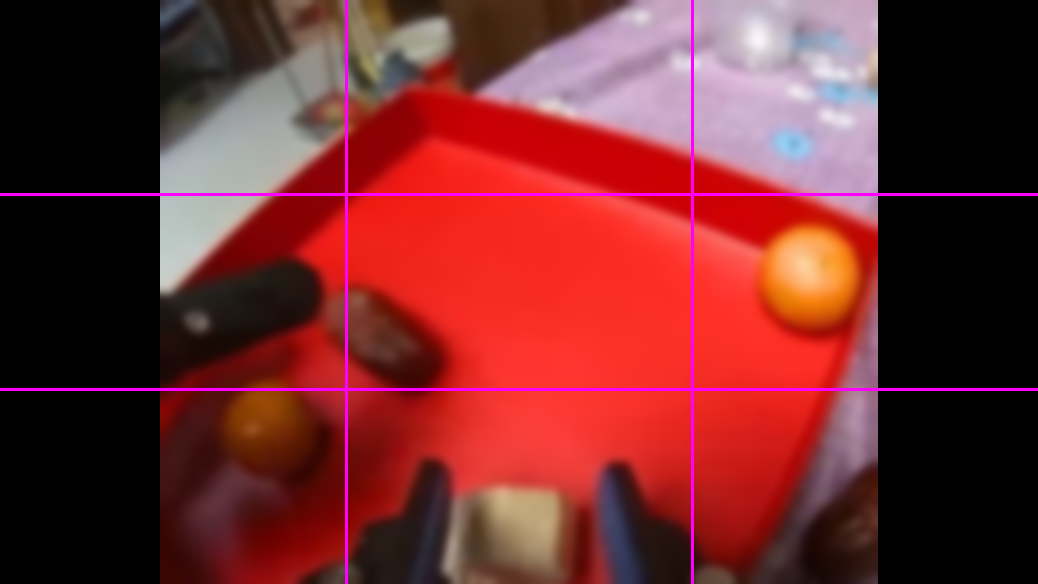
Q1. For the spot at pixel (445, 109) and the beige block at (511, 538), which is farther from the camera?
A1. The spot at pixel (445, 109).

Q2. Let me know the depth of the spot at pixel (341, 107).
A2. 205.1 centimeters.

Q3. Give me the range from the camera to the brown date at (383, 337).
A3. 17.4 centimeters.

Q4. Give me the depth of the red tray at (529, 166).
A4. 25.0 centimeters.

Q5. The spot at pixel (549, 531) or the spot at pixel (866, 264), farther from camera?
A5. The spot at pixel (866, 264).

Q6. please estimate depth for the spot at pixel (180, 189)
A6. 224.5 centimeters.

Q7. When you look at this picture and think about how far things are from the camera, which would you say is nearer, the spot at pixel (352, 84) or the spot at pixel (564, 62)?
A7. The spot at pixel (564, 62).

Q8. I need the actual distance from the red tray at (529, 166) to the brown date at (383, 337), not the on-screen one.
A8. 11.7 centimeters.

